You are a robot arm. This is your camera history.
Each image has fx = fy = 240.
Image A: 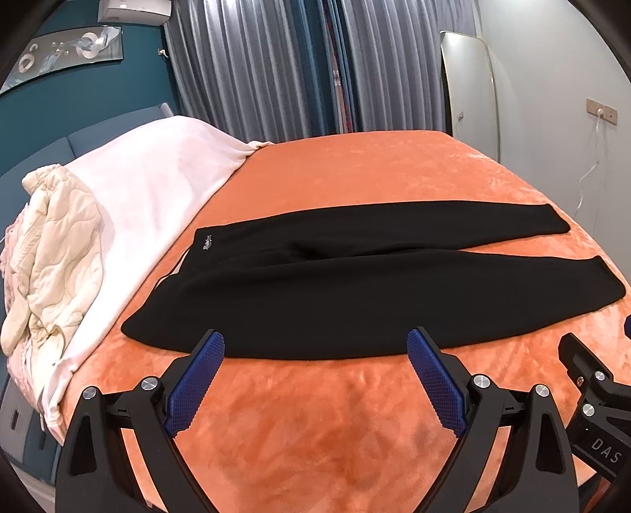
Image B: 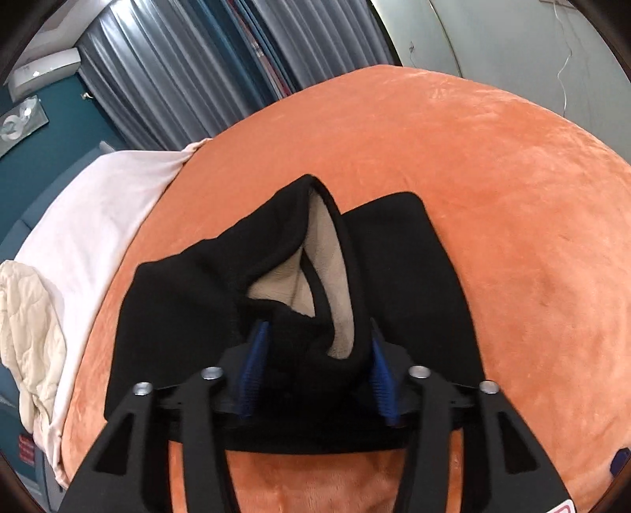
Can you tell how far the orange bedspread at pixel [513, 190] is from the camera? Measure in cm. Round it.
~17 cm
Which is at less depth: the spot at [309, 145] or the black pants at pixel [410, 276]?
the black pants at pixel [410, 276]
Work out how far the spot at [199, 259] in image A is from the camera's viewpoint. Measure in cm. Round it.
~47 cm
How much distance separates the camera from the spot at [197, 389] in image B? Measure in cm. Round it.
~7 cm
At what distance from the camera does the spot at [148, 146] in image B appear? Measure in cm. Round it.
~166 cm
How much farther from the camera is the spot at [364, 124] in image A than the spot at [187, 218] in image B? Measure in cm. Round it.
127 cm
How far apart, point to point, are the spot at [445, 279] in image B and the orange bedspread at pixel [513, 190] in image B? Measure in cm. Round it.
~13 cm
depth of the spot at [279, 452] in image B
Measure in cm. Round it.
~11 cm
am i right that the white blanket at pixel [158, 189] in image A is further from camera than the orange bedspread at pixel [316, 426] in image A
yes
